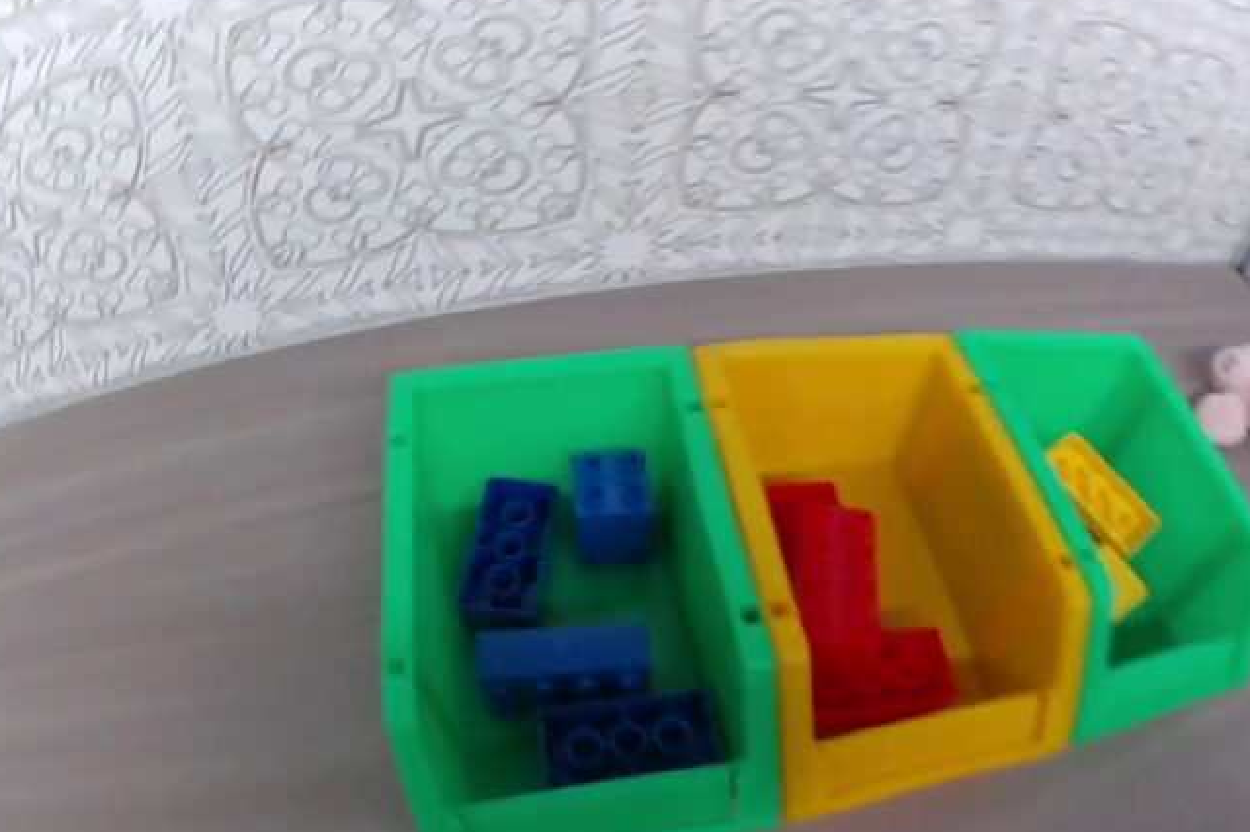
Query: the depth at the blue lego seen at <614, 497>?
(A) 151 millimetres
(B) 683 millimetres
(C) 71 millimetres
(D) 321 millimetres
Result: D
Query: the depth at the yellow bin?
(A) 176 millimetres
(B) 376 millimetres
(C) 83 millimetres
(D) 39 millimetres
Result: B
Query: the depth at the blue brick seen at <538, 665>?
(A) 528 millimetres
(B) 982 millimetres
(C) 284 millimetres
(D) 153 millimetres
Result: C
